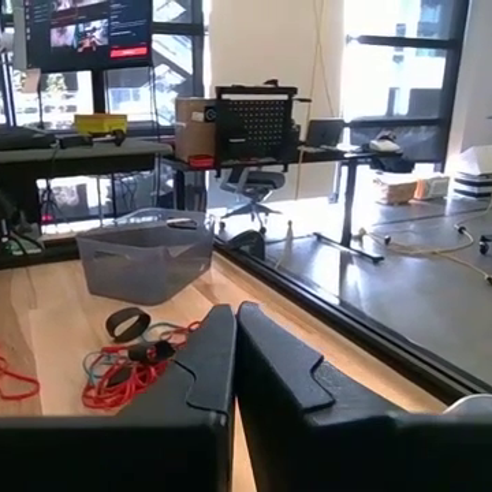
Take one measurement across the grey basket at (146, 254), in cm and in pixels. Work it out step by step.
True size ≈ 19.4 cm
Edge pixels: (81, 256), (211, 256)
Size in pixels = 211 - 81 = 130 px
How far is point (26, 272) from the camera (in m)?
0.69
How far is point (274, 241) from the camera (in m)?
3.58
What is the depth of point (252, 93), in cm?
240.6
